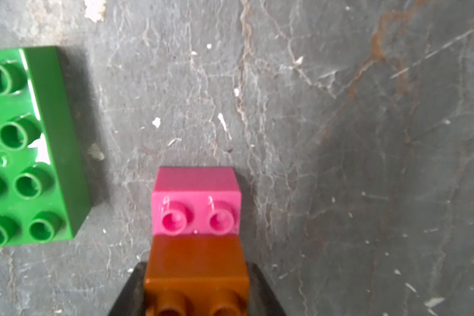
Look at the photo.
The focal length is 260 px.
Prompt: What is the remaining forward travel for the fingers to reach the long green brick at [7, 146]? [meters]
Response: about 0.006 meters

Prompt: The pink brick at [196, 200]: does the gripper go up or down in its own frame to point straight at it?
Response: up

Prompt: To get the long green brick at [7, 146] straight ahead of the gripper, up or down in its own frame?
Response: up

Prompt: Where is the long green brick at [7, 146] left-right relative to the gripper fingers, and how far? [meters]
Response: left 0.060 meters

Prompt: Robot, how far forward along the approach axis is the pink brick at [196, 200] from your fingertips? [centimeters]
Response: about 0.9 centimeters

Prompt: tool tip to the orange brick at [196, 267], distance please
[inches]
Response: about 0.6 inches

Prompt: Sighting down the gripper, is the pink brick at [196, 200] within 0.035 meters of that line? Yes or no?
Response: yes

